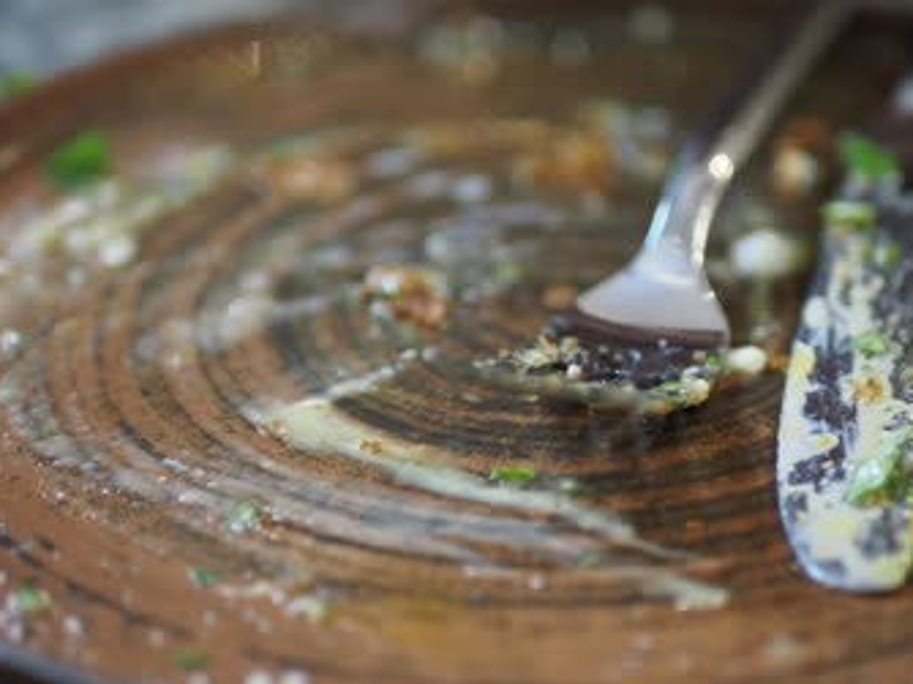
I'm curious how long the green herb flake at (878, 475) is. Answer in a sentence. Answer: The real-world length of the green herb flake at (878, 475) comes to approximately 1.2 cm.
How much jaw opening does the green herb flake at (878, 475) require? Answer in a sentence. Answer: The green herb flake at (878, 475) has a width of 0.6 cm.
